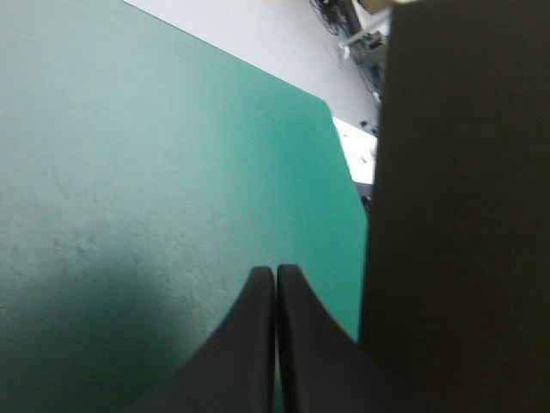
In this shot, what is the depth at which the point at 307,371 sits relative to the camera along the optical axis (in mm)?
69

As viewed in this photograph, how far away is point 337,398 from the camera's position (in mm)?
60

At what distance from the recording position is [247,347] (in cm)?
7.7

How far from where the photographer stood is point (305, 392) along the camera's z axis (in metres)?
0.062

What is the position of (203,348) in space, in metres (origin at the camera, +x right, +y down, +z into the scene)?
(-0.012, 0.029, 0.077)

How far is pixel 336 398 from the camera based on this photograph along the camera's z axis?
60mm

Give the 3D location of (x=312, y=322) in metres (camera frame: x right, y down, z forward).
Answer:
(0.008, 0.027, 0.085)

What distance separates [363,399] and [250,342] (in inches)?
0.99

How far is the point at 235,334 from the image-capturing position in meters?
0.082

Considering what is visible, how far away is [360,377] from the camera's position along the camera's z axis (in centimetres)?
6.7

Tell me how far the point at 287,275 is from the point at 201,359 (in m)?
0.038

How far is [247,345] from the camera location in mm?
78

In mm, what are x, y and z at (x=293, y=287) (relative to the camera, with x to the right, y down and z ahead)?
(5, 24, 100)

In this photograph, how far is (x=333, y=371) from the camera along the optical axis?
6.9cm
